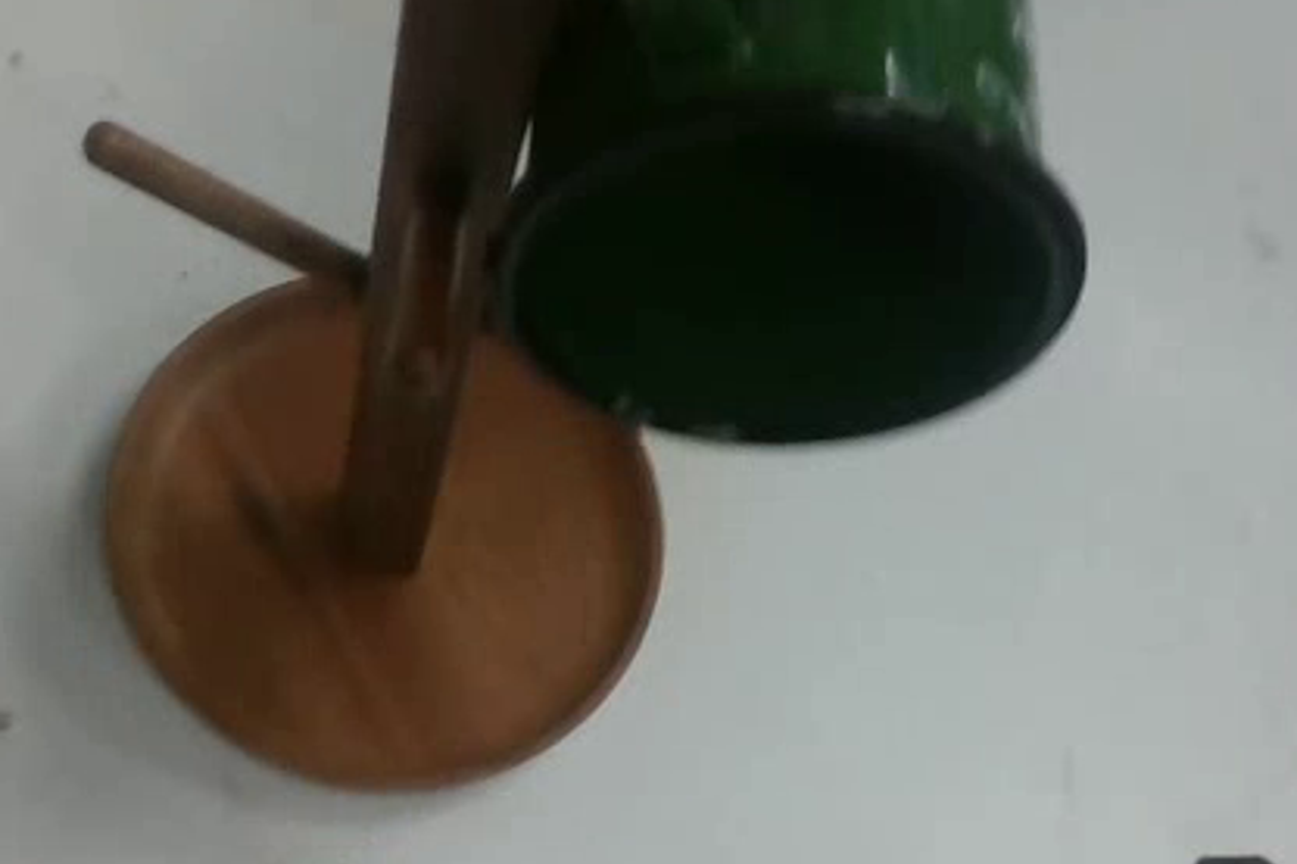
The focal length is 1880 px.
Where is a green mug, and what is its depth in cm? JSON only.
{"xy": [799, 173], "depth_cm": 33.3}
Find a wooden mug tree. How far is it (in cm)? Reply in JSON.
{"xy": [441, 204], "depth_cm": 32.0}
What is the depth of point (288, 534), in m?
0.510
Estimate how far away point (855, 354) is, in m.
0.327
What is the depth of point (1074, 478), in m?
0.555
